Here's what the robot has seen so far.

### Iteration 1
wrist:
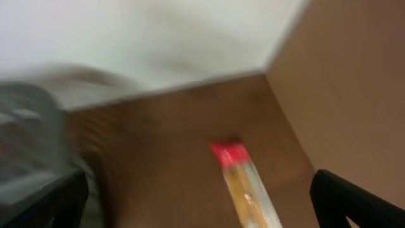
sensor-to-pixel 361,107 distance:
38.1 centimeters.

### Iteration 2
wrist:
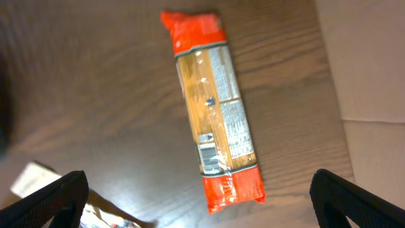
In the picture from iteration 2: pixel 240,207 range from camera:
33.2 centimeters.
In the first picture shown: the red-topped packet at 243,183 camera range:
46.7 centimeters.
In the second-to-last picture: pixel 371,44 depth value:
33.6 centimeters.
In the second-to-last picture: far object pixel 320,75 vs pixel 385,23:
Pixel 320,75.
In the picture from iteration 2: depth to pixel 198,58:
28.5 centimeters.
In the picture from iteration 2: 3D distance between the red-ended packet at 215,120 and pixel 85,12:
26.0 centimeters.
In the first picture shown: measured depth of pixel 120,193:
46.0 centimeters.
